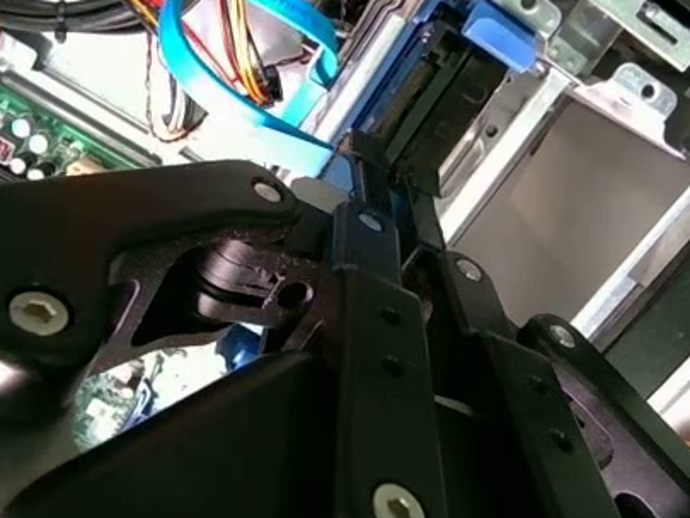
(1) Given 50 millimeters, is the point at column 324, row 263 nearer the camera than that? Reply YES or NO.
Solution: NO.
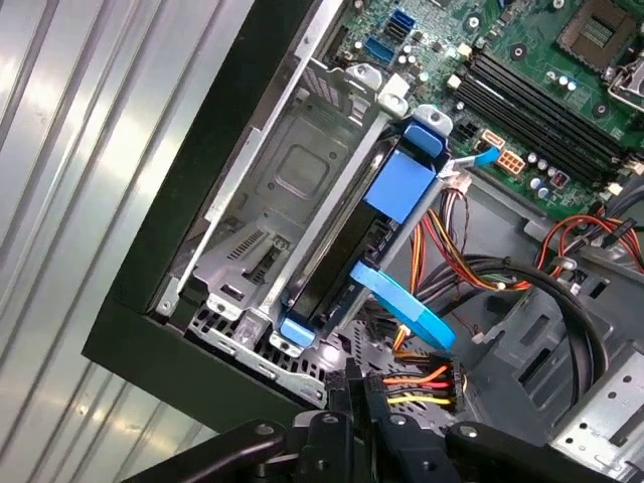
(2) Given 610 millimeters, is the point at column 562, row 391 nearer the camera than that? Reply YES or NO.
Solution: YES.
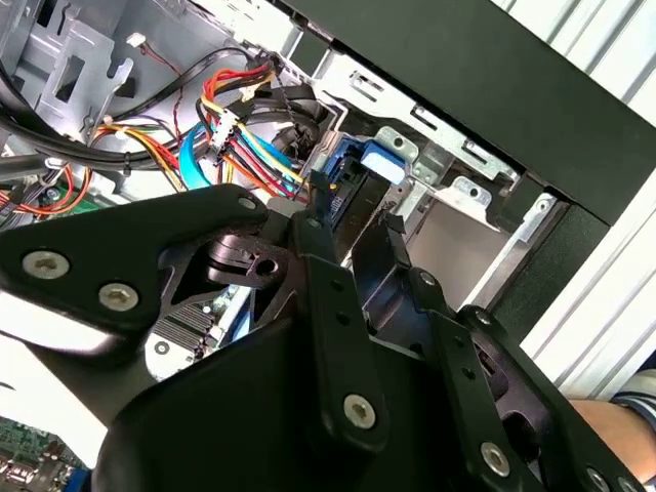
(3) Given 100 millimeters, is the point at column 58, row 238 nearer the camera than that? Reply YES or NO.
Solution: YES.
